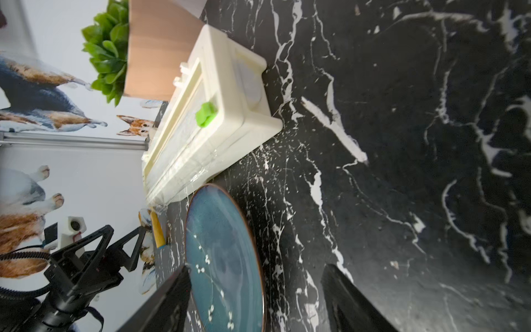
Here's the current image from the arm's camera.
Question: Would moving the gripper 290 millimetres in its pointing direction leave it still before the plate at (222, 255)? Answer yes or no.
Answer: no

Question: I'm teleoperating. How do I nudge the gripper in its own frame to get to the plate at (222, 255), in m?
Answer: 0.05 metres left; 0.14 metres down; 0.13 metres forward

